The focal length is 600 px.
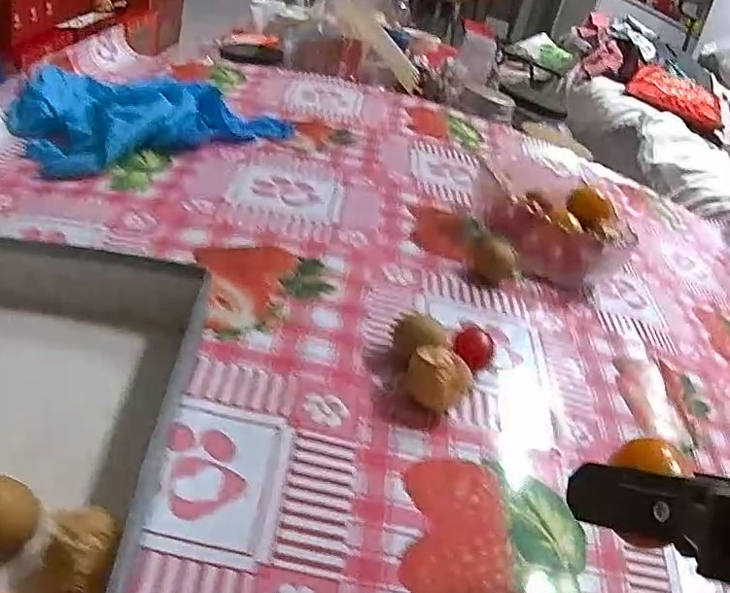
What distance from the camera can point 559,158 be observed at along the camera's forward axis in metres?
0.662

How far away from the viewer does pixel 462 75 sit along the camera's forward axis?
0.936 m

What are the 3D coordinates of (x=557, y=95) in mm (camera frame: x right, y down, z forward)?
(837, -911, 2441)

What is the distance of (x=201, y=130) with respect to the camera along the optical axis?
445 millimetres

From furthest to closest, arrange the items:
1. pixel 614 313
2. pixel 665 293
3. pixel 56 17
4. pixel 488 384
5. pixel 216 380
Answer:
pixel 56 17 → pixel 665 293 → pixel 614 313 → pixel 488 384 → pixel 216 380

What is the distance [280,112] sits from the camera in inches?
21.87

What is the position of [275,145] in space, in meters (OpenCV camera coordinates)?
(-0.068, -0.126, 0.478)

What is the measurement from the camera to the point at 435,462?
244 millimetres

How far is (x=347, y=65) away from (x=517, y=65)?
5.867 feet

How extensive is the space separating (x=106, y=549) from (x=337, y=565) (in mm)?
82

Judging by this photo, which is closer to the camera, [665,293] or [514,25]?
[665,293]

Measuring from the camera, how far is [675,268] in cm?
52.1

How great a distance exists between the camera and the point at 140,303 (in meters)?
0.257

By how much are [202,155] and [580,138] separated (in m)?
2.210

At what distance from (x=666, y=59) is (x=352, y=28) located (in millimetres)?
2352

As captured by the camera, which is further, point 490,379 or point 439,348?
point 490,379

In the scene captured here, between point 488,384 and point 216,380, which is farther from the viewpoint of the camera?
point 488,384

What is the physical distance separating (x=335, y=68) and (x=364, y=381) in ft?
2.185

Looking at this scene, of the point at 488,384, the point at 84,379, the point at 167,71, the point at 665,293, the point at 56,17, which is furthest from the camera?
the point at 56,17

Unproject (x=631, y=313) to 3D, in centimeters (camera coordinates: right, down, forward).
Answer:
(19.3, 0.2, 41.0)

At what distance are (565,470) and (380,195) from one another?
249 mm

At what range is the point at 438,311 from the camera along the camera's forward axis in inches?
13.20

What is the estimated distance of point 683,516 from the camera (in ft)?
0.399
